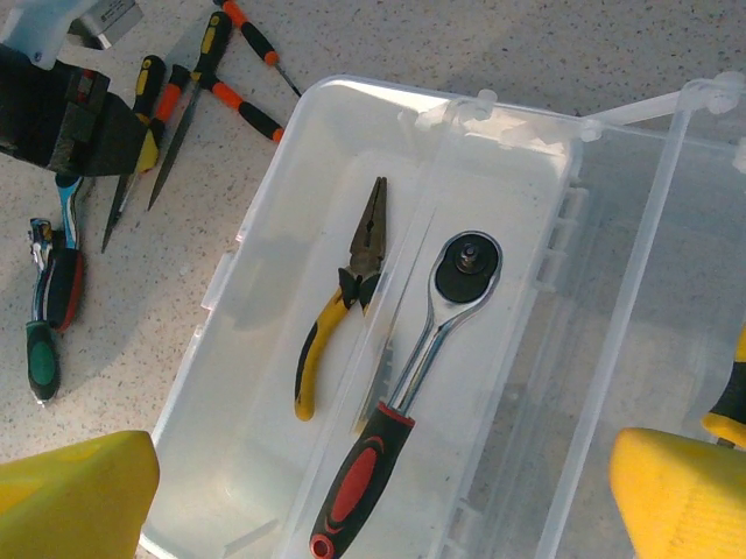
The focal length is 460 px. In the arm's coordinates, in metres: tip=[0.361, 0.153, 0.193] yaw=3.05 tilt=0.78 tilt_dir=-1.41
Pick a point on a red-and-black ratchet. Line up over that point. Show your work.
Red-and-black ratchet: at (405, 405)
Spot straight below the gripper: (458, 430)
Error right in the picture: about -0.013 m
Error up in the picture: about 0.012 m
Picture right, in the arm's axes = (cos(yaw), sin(yaw)) = (cos(3.05), sin(3.05)) = (-0.996, 0.091)
Picture up, in the arm's axes = (-sin(yaw), cos(yaw)) = (-0.091, -0.996)
Move = error right * picture right + error up * picture up = -0.013 * (-0.996, 0.091) + 0.012 * (-0.091, -0.996) = (0.012, -0.013) m
Target = tip + move = (0.361, 0.153) + (0.012, -0.013) = (0.373, 0.140) m
Distance to move = sqrt(0.012^2 + (-0.013)^2) = 0.018 m
Lined up before the move (within 0.02 m)? 0.018 < 0.02, so yes
